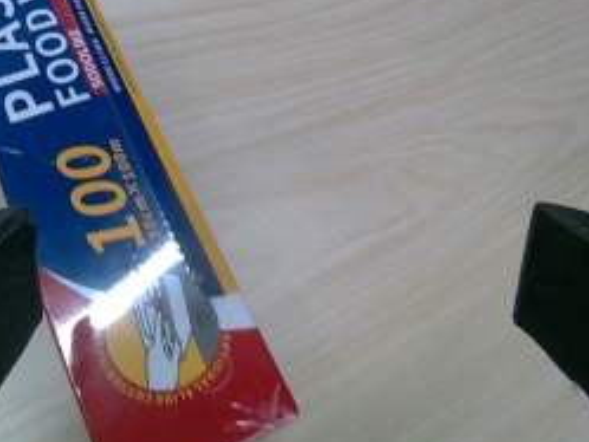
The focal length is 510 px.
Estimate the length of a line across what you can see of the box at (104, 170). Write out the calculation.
Physical span ≈ 4.8 cm
Endpoints: (12, 204), (167, 147)
Apparent span = √((167 - 12)² + (204 - 147)²) = 165 px
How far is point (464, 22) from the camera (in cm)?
30.1
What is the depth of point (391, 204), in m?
0.233
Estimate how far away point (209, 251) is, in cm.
14.6
